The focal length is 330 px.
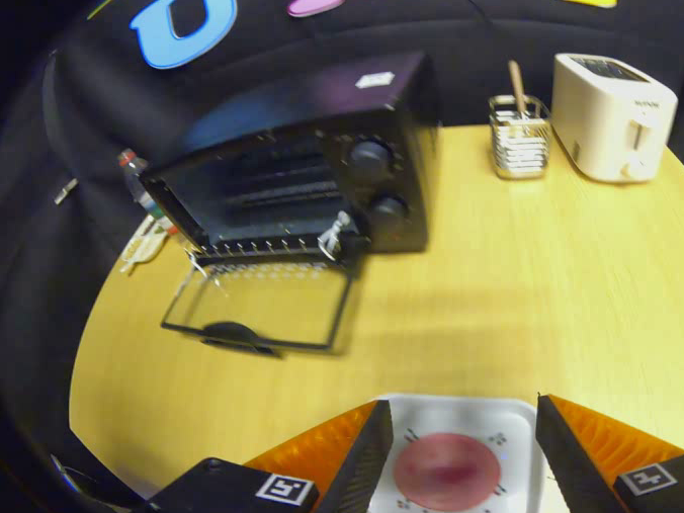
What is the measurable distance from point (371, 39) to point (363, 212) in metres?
0.500

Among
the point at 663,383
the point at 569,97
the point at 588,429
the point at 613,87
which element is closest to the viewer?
the point at 588,429

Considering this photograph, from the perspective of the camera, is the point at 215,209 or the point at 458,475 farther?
the point at 215,209

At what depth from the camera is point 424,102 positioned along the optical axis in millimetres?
335

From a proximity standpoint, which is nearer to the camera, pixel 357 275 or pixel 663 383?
pixel 663 383

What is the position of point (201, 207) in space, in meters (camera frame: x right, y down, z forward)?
(-0.210, -0.077, 0.436)

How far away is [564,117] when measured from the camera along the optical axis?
390mm

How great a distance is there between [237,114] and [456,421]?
430 mm

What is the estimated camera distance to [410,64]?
1.031ft

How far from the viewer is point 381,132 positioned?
25.2cm

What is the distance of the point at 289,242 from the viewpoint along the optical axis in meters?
0.380

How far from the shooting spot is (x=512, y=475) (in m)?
0.175

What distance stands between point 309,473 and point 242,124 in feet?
1.102

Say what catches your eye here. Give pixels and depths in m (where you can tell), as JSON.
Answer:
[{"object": "white pop-up toaster", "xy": [614, 116], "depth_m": 0.258}, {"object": "wire utensil holder", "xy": [518, 141]}, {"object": "table", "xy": [574, 298], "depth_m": 0.259}, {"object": "black toaster oven", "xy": [311, 161]}]

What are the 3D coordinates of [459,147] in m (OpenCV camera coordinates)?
(0.185, -0.213, 0.494)

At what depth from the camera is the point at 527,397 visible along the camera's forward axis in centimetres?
22.0

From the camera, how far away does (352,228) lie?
0.350 m

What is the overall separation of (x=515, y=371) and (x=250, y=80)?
815 mm
